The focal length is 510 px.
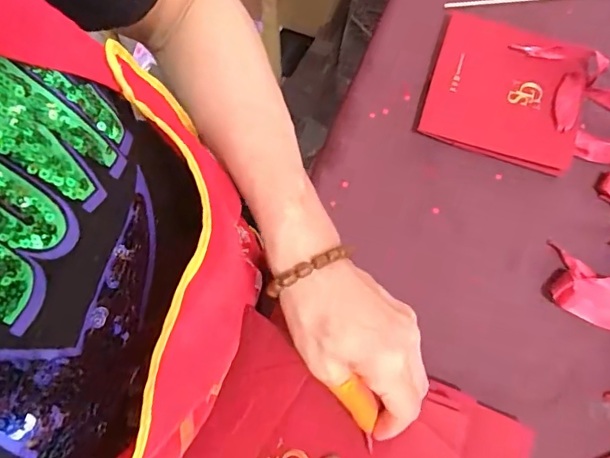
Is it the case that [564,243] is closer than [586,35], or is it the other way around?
[564,243]

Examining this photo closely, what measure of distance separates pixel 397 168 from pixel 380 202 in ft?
0.120

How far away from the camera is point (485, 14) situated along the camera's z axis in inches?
20.91

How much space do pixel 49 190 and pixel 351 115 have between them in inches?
14.73

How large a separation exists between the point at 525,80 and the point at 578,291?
205mm

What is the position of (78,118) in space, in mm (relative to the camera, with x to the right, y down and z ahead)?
(-75, -37, 168)

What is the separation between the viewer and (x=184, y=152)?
7.55 inches

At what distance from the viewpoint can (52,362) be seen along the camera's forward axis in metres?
0.163

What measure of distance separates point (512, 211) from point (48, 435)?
0.423 metres

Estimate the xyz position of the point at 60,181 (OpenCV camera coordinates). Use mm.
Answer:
(-77, -15, 159)

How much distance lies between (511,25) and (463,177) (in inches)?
6.96

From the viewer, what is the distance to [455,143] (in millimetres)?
480

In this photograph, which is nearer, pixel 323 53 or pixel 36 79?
pixel 36 79

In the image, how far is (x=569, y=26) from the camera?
1.753 ft

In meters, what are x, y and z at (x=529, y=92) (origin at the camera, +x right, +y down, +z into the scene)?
(0.214, -0.131, 0.486)

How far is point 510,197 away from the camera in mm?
477

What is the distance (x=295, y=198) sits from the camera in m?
0.294

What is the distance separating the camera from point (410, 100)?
0.495 m

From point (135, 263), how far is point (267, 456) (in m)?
0.203

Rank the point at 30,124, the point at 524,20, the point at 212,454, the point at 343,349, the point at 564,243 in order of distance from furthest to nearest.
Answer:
the point at 524,20
the point at 564,243
the point at 212,454
the point at 343,349
the point at 30,124

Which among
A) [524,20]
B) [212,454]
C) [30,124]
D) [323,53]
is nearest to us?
[30,124]

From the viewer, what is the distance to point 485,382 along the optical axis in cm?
44.2

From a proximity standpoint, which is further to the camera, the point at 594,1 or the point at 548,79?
the point at 594,1
